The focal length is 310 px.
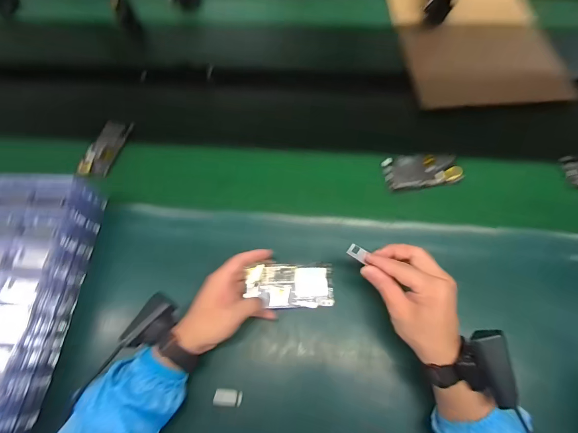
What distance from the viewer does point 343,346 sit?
0.436 m

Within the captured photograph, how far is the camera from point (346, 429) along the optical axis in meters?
0.399

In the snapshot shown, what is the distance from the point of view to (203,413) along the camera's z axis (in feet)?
1.344

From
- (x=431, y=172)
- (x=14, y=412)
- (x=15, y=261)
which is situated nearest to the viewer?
(x=14, y=412)

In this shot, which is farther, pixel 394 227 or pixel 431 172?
pixel 431 172

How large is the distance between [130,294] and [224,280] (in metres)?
0.205

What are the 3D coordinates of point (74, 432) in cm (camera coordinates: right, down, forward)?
(-24.2, 24.3, 35.2)

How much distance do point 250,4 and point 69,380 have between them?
34.36 inches

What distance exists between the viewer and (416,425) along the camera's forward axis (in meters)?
0.384

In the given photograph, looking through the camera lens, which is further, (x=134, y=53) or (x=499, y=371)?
(x=134, y=53)

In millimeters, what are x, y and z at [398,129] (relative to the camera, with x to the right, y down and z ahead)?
(223, -177, 632)

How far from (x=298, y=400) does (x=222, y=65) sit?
628 millimetres

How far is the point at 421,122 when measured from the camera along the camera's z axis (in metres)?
0.612

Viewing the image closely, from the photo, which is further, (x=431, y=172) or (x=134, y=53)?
(x=134, y=53)

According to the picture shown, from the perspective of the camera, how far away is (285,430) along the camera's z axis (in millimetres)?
404

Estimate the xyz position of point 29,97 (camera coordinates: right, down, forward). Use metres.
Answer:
(-0.640, -0.294, 0.771)

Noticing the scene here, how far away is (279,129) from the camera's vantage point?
0.658 meters

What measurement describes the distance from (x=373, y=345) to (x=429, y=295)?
0.137 meters

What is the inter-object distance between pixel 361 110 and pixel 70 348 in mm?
650

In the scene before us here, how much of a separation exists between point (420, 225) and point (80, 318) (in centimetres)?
54.2

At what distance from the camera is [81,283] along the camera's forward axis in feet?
1.593

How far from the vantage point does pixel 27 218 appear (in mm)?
461

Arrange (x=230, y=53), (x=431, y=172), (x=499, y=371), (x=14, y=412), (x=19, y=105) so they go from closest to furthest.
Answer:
(x=499, y=371) < (x=14, y=412) < (x=431, y=172) < (x=230, y=53) < (x=19, y=105)
